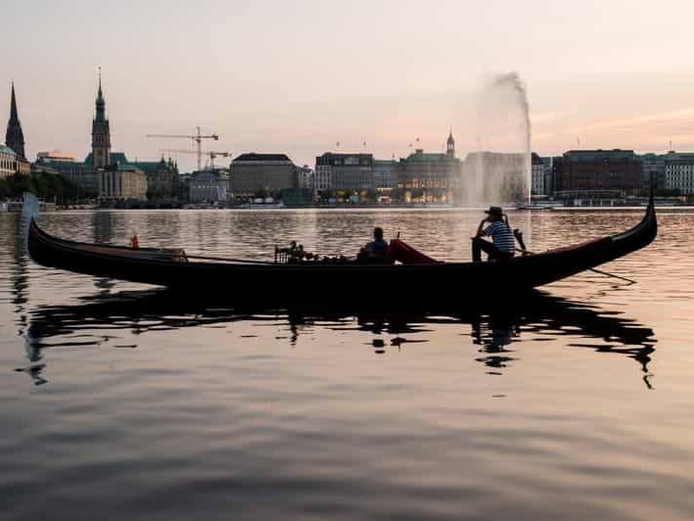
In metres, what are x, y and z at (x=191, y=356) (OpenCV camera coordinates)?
(-3.03, 1.88, 17.24)

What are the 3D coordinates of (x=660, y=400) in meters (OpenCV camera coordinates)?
(4.70, 2.09, 13.33)

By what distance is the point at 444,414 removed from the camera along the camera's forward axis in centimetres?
1241

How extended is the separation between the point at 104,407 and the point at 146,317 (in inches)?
422

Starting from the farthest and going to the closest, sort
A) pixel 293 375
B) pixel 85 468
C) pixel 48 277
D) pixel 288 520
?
pixel 48 277, pixel 293 375, pixel 85 468, pixel 288 520

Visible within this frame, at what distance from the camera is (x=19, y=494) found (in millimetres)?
9061

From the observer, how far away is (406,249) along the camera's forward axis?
27.6 metres

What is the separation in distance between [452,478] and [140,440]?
3991 millimetres

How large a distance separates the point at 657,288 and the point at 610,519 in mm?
23657

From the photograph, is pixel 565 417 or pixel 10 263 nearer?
pixel 565 417

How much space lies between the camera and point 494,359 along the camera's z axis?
16.8 m

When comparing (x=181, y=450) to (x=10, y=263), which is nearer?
(x=181, y=450)

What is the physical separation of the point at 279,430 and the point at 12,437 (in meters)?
3.38

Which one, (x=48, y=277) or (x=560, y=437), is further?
(x=48, y=277)

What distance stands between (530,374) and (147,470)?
7.67 meters

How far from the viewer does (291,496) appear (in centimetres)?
901

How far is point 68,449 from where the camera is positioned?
10.6m

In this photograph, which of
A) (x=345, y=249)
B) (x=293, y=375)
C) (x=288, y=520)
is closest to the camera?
(x=288, y=520)

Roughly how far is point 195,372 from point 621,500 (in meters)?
8.64

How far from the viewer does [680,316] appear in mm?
23028

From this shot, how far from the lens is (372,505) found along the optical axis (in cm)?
872

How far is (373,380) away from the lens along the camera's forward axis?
14.8m

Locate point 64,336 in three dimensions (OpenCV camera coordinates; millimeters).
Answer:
(-6411, 1719, 20062)
